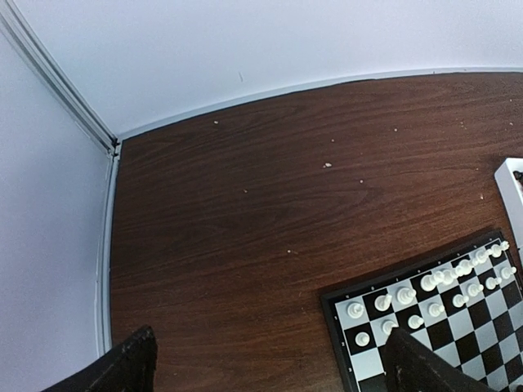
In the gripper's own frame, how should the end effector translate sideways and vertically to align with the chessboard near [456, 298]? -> 22.4 centimeters right, then 12.7 centimeters down.
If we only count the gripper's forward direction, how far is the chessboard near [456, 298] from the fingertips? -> About 13.5 centimeters.
